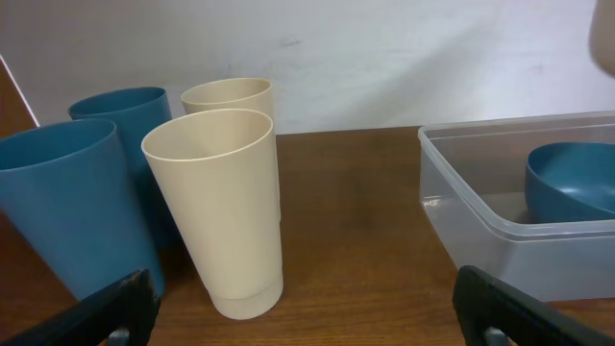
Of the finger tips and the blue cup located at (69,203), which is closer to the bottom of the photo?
the finger tips
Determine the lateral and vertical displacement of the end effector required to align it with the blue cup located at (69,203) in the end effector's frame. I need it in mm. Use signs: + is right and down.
(-162, 38)
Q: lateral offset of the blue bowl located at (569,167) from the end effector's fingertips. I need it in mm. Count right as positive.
307
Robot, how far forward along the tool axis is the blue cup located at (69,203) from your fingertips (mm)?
109
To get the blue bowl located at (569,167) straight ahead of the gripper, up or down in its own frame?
down
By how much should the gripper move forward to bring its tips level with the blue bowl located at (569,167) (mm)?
260
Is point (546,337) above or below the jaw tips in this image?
below
